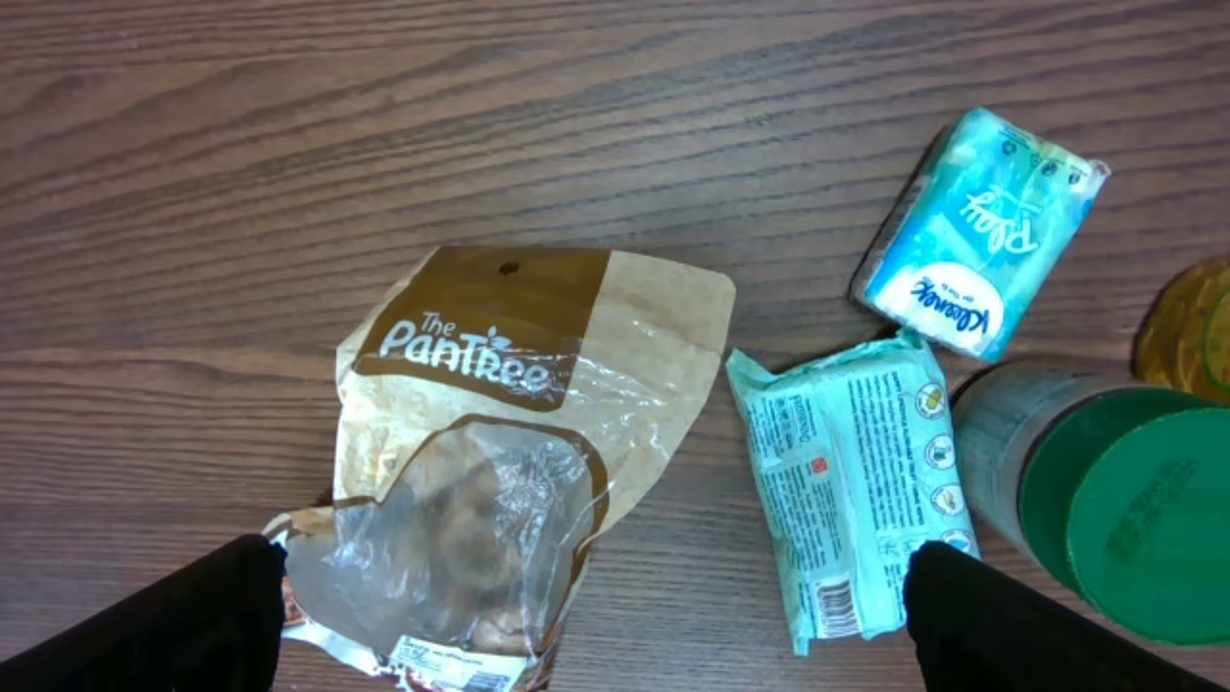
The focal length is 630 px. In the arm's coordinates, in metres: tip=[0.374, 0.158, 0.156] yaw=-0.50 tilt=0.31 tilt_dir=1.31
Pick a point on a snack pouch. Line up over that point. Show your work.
Snack pouch: at (531, 356)
Where the gripper would land: (637, 406)
Error right in the image ≈ -0.033 m
Error up in the image ≈ 0.017 m
Image right, in the arm's axes = (cos(yaw), sin(yaw)) = (cos(-0.50), sin(-0.50)) = (0.878, -0.479)
Image up, in the arm's axes = (-sin(yaw), cos(yaw)) = (0.479, 0.878)
Move = error right * image right + error up * image up = -0.033 * (0.878, -0.479) + 0.017 * (0.479, 0.878) = (-0.021, 0.031) m
Target = tip + move = (0.374, 0.158) + (-0.021, 0.031) = (0.353, 0.189) m
Length of the move = sqrt((-0.021)^2 + 0.031^2) = 0.037 m
Already lined up (within 0.02 m)? 0.037 >= 0.02, so no
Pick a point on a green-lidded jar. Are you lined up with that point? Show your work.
Green-lidded jar: at (1090, 450)
Where the gripper would land: (637, 406)
Error right in the image ≈ 0.123 m
Error up in the image ≈ -0.001 m
Image right, in the arm's axes = (cos(yaw), sin(yaw)) = (cos(-0.50), sin(-0.50)) = (0.878, -0.479)
Image up, in the arm's axes = (-sin(yaw), cos(yaw)) = (0.479, 0.878)
Move = error right * image right + error up * image up = 0.123 * (0.878, -0.479) + (-0.001) * (0.479, 0.878) = (0.108, -0.060) m
Target = tip + move = (0.374, 0.158) + (0.108, -0.060) = (0.482, 0.098) m
Length of the move = sqrt(0.108^2 + (-0.060)^2) = 0.124 m
Lined up (within 0.02 m)? 0.124 >= 0.02, so no
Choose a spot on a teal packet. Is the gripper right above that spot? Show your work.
Teal packet: at (848, 421)
Where the gripper would land: (637, 406)
Error right in the image ≈ 0.074 m
Error up in the image ≈ -0.008 m
Image right, in the arm's axes = (cos(yaw), sin(yaw)) = (cos(-0.50), sin(-0.50)) = (0.878, -0.479)
Image up, in the arm's axes = (-sin(yaw), cos(yaw)) = (0.479, 0.878)
Move = error right * image right + error up * image up = 0.074 * (0.878, -0.479) + (-0.008) * (0.479, 0.878) = (0.061, -0.042) m
Target = tip + move = (0.374, 0.158) + (0.061, -0.042) = (0.435, 0.116) m
Length of the move = sqrt(0.061^2 + (-0.042)^2) = 0.074 m
Lined up (within 0.02 m)? 0.074 >= 0.02, so no
